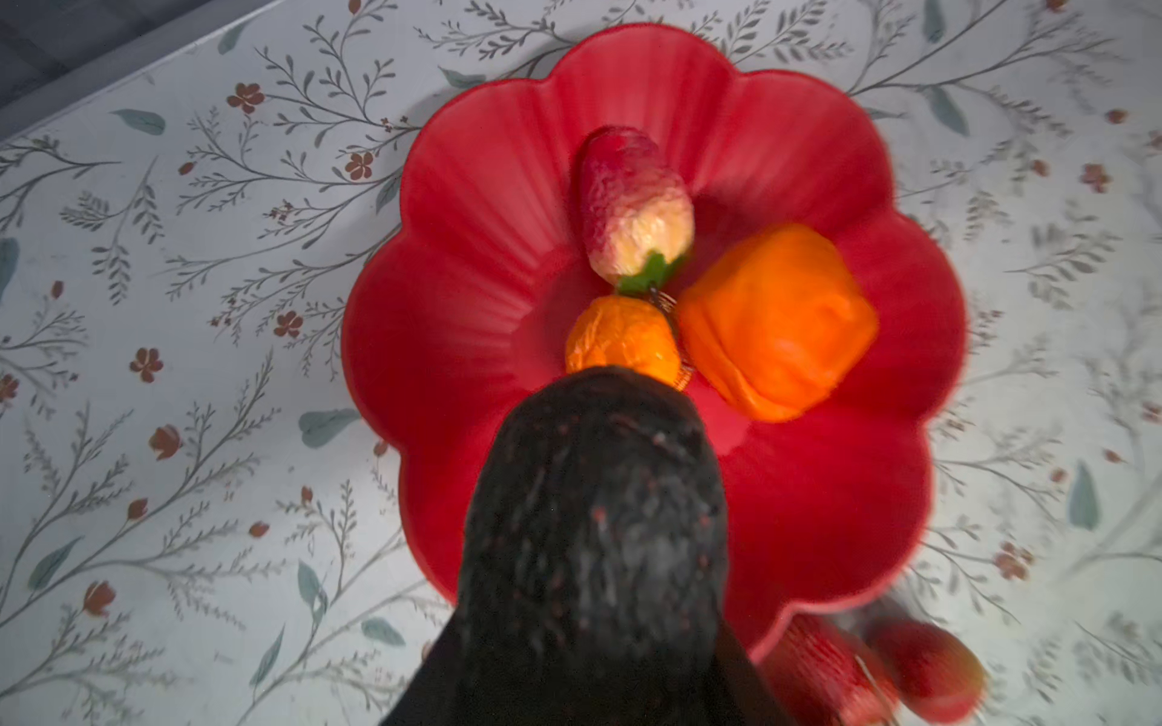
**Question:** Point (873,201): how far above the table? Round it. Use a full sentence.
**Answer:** Measured up from the table, point (873,201) is at 2 in.

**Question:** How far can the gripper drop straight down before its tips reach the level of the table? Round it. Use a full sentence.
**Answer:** The fingertips are 5 in off the table.

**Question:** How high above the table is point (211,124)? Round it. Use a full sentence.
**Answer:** Relative to the table, the height of point (211,124) is 0 in.

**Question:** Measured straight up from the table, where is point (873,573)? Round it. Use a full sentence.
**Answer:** Point (873,573) is 2 in above the table.

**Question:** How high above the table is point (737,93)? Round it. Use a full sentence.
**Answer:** Relative to the table, the height of point (737,93) is 2 in.

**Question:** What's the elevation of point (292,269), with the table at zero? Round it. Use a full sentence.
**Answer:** Relative to the table, the height of point (292,269) is 0 in.

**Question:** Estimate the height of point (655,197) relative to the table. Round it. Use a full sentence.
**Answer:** Relative to the table, the height of point (655,197) is 2 in.

